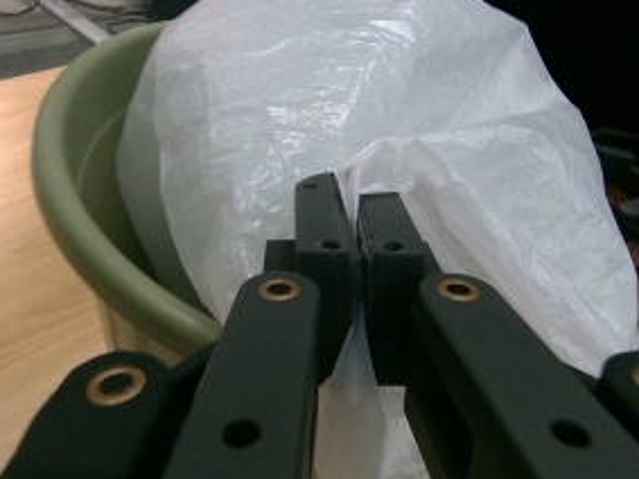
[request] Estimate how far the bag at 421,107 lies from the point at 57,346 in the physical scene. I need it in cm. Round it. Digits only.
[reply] 28
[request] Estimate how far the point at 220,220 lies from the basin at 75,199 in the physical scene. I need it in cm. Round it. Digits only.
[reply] 5
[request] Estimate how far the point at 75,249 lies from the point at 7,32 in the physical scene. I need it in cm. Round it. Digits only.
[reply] 196
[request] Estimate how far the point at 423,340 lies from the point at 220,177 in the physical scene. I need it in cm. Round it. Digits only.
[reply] 8
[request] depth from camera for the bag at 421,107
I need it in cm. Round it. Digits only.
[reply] 14
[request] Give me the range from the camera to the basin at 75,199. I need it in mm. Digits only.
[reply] 137
